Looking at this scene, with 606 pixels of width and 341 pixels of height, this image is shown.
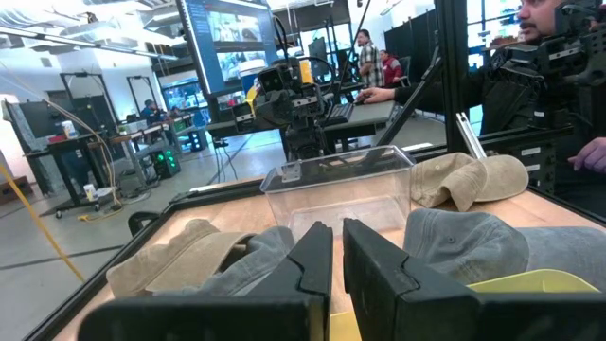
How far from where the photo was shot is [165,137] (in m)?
4.762

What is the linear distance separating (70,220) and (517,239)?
15.513 ft

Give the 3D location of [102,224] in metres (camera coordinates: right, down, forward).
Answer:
(-2.261, 0.571, 3.386)

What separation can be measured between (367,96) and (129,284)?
1.418 meters

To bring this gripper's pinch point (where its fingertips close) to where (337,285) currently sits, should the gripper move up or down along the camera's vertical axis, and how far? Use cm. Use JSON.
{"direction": "down", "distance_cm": 12.2}

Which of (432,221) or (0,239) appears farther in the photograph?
(0,239)

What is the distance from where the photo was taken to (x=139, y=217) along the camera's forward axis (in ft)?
2.313

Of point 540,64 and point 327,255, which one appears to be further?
point 540,64

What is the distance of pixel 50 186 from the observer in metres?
3.979

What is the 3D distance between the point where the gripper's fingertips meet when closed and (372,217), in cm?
39.2

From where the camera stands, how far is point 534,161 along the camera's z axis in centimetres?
75.4

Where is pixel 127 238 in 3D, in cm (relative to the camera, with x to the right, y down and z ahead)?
(-169.8, 61.5, 289.9)

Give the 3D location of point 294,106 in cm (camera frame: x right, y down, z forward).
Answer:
(-2.0, -12.3, 56.3)

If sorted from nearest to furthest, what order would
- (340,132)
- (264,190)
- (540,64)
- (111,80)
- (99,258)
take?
(264,190) → (540,64) → (340,132) → (99,258) → (111,80)

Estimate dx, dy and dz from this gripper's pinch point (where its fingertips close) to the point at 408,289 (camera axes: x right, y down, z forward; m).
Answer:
(0.010, 0.003, -0.050)

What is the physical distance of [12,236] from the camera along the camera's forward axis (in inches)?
141.02

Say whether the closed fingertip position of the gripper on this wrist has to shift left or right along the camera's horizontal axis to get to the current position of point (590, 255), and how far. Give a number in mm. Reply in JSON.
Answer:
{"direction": "right", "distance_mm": 270}

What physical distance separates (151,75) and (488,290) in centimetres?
562.9

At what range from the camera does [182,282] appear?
0.400 m

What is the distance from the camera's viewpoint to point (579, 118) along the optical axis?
0.740 m

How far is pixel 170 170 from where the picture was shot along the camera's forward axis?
15.094 feet

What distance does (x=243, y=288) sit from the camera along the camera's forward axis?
348 mm

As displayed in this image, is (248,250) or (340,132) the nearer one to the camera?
(248,250)

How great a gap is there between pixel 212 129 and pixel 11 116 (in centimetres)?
356.6

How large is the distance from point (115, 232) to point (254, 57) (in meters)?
2.599

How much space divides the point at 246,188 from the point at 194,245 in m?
0.368

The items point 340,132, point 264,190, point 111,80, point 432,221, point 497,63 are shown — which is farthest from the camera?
point 111,80
